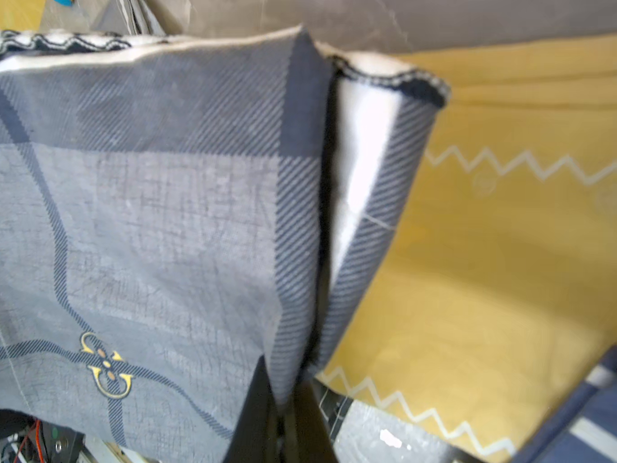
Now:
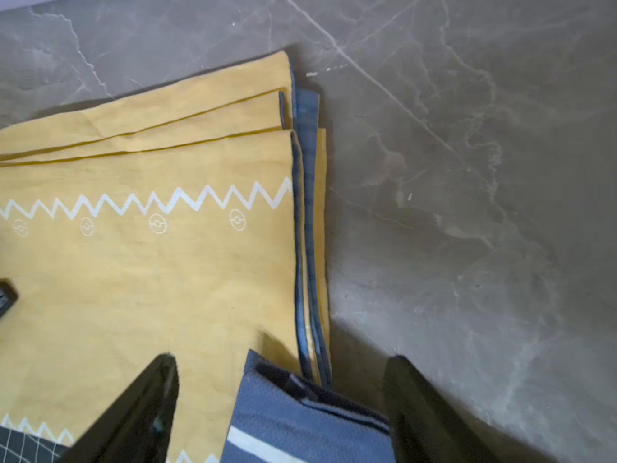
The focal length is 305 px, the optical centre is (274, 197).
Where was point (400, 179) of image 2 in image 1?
out of view
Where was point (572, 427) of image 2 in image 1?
out of view
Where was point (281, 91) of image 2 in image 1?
out of view
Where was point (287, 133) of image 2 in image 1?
out of view
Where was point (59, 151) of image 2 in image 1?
hidden
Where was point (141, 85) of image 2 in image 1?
[458, 41]
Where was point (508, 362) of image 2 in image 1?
out of view
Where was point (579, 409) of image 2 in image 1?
out of view
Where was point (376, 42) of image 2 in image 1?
out of view
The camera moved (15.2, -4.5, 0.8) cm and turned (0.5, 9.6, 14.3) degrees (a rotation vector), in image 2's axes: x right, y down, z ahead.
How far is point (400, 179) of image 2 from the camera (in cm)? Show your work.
Match in image 1: out of view, so can't triangulate
Depth by eye: about 15.2 cm
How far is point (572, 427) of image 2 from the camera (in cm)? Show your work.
Match in image 1: out of view, so can't triangulate
Depth by eye: about 12.6 cm
